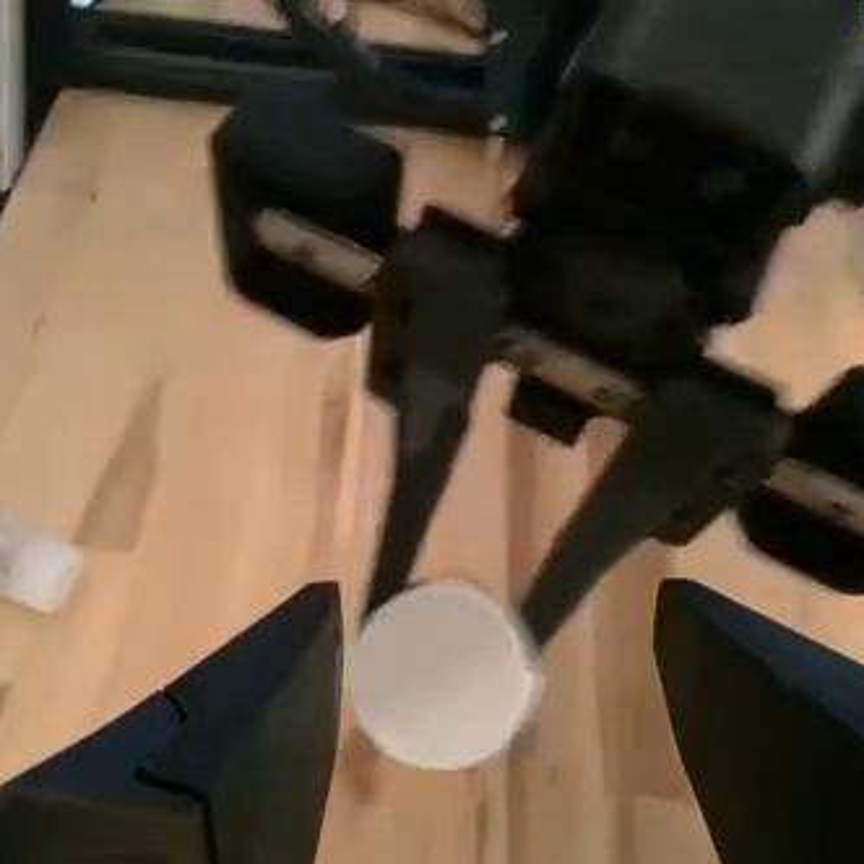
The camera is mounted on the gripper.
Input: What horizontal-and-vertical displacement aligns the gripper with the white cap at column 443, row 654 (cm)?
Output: Left 0.9cm, then down 1.5cm.
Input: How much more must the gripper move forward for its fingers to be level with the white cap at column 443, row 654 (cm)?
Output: Roughly 1.4cm.
